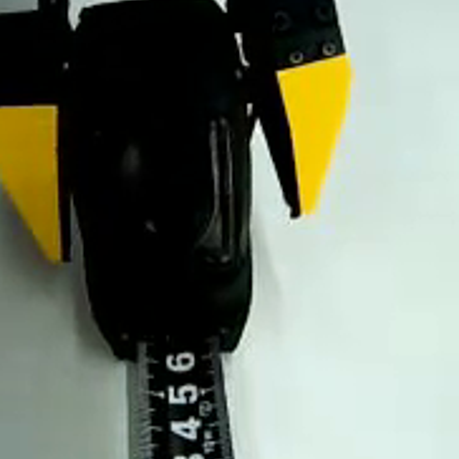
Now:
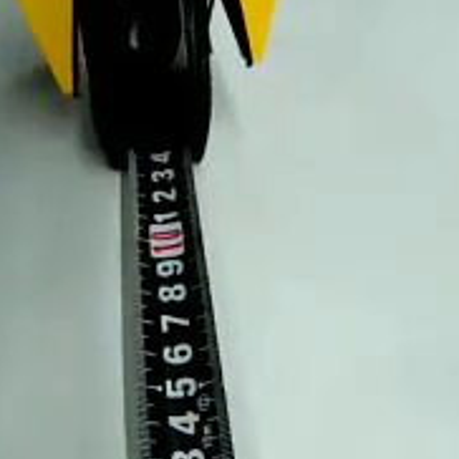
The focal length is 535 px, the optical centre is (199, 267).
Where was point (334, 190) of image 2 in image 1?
[392, 388]
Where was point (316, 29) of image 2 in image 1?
[365, 130]
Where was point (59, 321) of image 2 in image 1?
out of view
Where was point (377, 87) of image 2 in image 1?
[441, 221]
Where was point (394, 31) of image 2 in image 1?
[455, 134]
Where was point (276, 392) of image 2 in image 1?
out of view
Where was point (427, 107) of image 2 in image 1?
out of view
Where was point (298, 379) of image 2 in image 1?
out of view
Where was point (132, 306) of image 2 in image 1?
out of view
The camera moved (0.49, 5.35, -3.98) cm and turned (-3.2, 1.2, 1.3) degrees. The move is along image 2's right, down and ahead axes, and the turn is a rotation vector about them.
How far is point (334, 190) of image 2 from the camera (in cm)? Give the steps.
Match in image 1: (392, 388)
Lens distortion: too large to triangulate
Estimated depth ≈ 18.9 cm
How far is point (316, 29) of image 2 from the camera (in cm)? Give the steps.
Match in image 1: (365, 130)
Lens distortion: too large to triangulate
Estimated depth ≈ 26.6 cm
